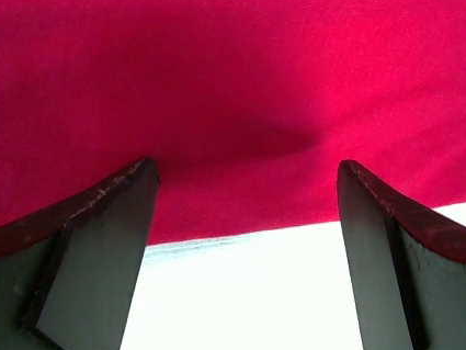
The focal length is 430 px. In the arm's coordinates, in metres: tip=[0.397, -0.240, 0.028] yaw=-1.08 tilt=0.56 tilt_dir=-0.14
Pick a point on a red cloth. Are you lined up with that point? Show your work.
Red cloth: at (249, 22)
Where the gripper would land: (235, 155)
Offset right in the picture ≈ 0.006 m
Offset up in the picture ≈ 0.048 m
Picture right, in the arm's axes = (cos(yaw), sin(yaw)) = (cos(-1.08), sin(-1.08)) = (0.471, -0.882)
Picture up, in the arm's axes = (-sin(yaw), cos(yaw)) = (0.882, 0.471)
Move = offset right · picture right + offset up · picture up = 0.006 · (0.471, -0.882) + 0.048 · (0.882, 0.471) = (0.045, 0.017) m
Target = tip + move = (0.397, -0.240) + (0.045, 0.017) = (0.442, -0.223) m
Length of the move = √(0.045² + 0.017²) = 0.048 m
Lined up (within 0.02 m)? 0.048 ≥ 0.02, so no
